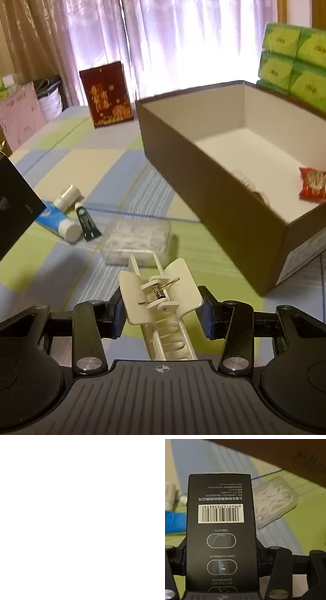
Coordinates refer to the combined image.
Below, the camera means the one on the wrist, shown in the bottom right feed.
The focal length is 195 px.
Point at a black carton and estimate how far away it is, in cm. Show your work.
Pixel: (221, 533)
Opposite edges: (186, 533), (255, 533)
Size in the image = 255 − 186 = 69 px
True size ≈ 4.0 cm
Depth = focal length × true size / size in the image = 195 × 4.0 / 69 = 11.3 cm
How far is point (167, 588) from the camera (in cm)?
6.4
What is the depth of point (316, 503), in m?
0.315
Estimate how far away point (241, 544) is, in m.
0.108
